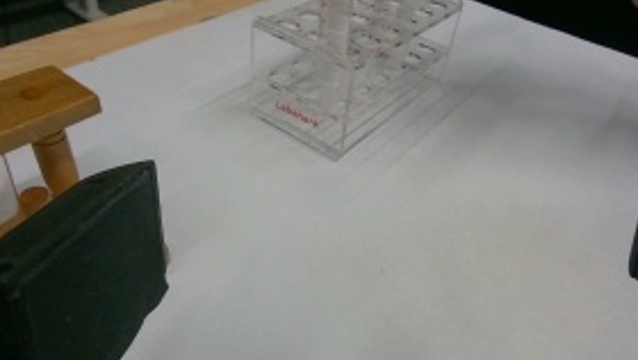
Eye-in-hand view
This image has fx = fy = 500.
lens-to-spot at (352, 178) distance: 32.0 cm
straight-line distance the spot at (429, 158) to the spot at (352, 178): 6.2 cm
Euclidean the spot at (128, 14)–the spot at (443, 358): 45.3 cm
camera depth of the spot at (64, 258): 6.6 cm
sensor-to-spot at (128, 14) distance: 51.0 cm
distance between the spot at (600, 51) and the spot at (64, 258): 57.6 cm
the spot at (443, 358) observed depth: 22.9 cm
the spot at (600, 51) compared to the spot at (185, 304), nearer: the spot at (185, 304)
